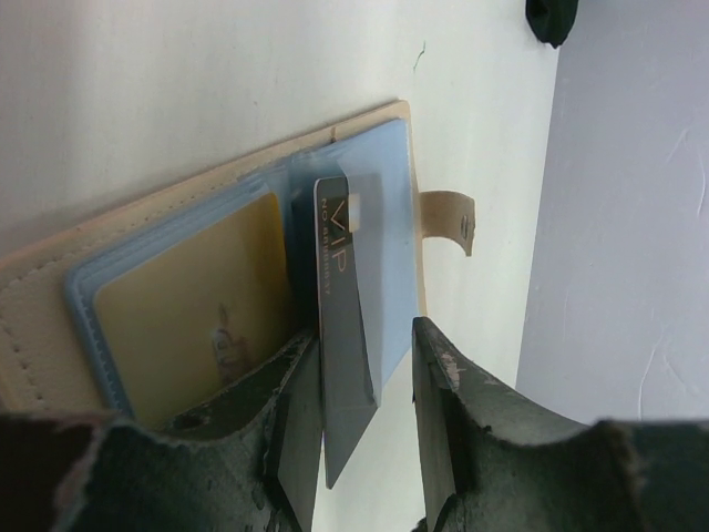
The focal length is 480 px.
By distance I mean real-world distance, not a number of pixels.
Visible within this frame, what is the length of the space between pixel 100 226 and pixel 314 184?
0.061m

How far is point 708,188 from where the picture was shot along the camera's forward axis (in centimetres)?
49.0

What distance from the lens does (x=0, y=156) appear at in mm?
74

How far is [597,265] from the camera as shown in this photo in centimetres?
54.3

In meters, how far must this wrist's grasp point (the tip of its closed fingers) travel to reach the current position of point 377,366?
0.029

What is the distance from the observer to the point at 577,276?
0.554 metres

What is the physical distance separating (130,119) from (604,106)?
1.903 feet

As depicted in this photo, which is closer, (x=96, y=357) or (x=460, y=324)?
(x=96, y=357)

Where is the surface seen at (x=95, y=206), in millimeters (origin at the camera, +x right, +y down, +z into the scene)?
(-47, -11, 88)

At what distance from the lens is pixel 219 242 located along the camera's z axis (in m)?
0.110

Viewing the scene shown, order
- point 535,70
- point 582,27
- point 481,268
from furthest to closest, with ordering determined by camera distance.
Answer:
point 582,27
point 535,70
point 481,268

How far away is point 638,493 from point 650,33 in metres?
0.645

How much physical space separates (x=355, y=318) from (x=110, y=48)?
96 mm

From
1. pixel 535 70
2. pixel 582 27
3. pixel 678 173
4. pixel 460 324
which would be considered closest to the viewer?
pixel 460 324

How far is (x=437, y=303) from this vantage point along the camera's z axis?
0.845ft

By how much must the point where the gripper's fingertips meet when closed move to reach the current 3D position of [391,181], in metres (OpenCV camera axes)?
(0.009, -0.050, 0.024)

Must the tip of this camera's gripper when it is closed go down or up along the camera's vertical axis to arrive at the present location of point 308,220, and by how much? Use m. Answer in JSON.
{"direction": "up", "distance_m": 0.032}

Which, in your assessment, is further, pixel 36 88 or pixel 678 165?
pixel 678 165

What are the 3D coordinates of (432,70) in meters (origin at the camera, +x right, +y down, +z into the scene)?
(0.035, -0.088, 0.214)

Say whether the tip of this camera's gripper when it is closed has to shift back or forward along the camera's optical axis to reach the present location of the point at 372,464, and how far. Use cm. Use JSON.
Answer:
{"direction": "forward", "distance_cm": 6.1}

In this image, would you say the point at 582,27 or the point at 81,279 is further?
the point at 582,27

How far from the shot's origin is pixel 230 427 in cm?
7.0

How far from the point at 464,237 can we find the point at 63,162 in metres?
0.140

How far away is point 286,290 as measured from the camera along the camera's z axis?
13.5 cm

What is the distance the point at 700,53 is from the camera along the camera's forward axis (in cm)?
49.6

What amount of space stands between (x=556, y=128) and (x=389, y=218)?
1.569ft

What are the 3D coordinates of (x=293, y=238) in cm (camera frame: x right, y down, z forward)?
(-1.7, -0.8, 13.4)
